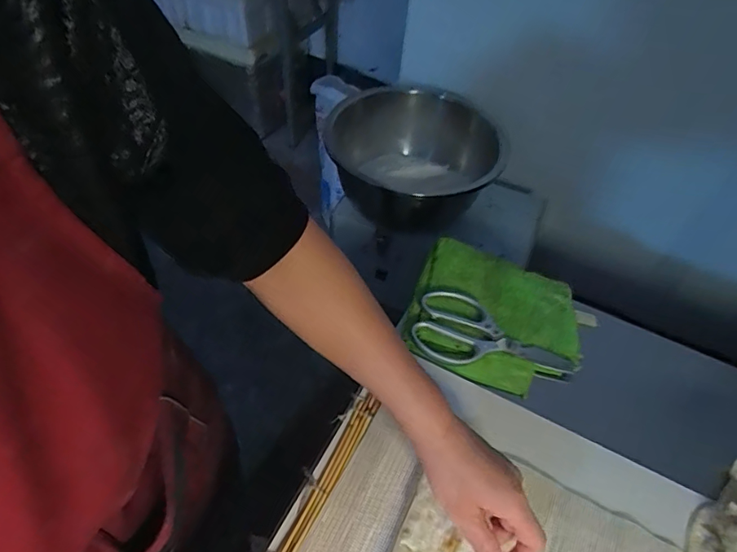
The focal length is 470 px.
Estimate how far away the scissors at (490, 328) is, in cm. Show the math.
Edge pixels: (417, 322), (575, 373)
Actual size across the line of sight: about 21.0 cm
Size in the image = sqrt((575 - 417)^2 + (373 - 322)^2) = 166 px
Depth = focal length * actual size / size in the image = 470 * 21.0 / 166 = 59.5 cm
